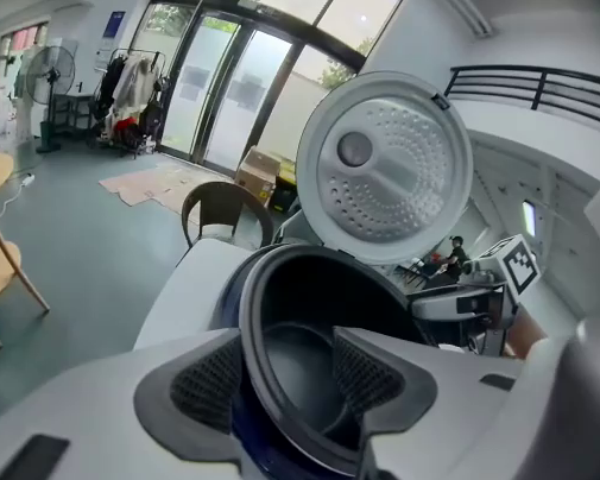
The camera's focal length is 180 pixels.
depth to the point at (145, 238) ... 121 cm
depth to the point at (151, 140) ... 222 cm
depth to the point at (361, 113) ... 19 cm
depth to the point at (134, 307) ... 84 cm
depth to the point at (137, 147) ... 195 cm
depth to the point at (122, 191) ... 139 cm
